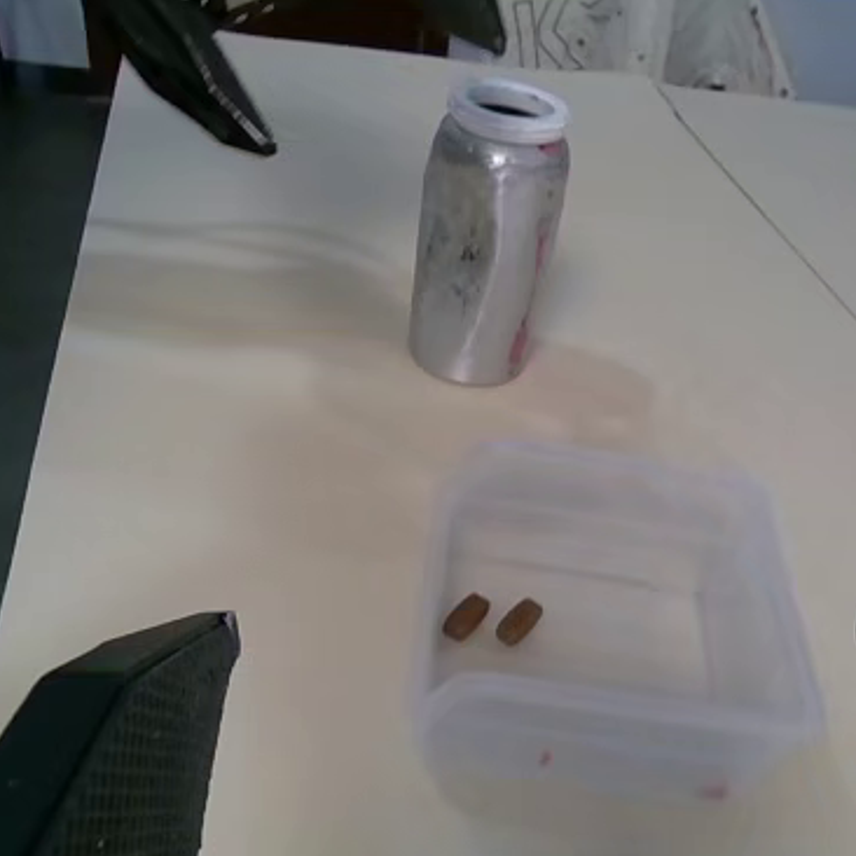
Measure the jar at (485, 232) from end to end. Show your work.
True size ≈ 12.7 cm
Edges: (460, 384), (511, 80)
Apparent size = √((511 − 460)² + (384 − 80)²) = 308 px
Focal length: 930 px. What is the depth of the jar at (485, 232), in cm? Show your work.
Distance from the camera = focal length × true size / apparent size = 930 × 12.7 / 308 = 38.3 cm
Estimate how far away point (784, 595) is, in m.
0.323
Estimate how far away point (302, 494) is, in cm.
34.3
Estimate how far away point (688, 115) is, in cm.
74.1
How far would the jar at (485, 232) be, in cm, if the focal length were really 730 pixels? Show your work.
Distance from the camera = focal length × true size / apparent size = 730 × 12.7 / 308 = 30.1 cm
